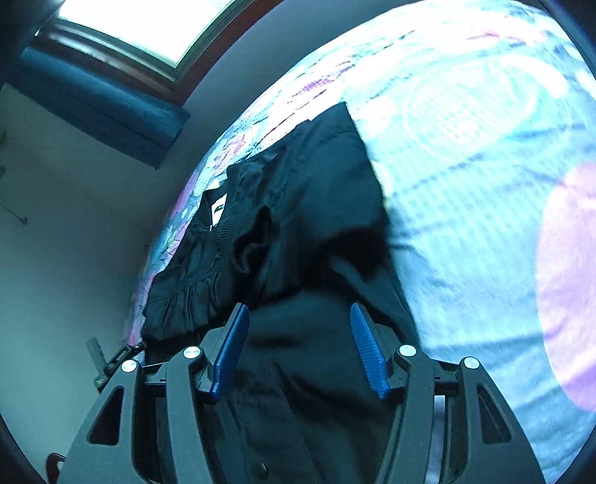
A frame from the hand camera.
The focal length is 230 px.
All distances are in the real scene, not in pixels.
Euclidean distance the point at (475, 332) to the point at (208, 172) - 71.6 cm
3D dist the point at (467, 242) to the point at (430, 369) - 9.1 cm
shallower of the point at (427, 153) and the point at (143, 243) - the point at (427, 153)
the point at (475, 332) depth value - 9.3 cm
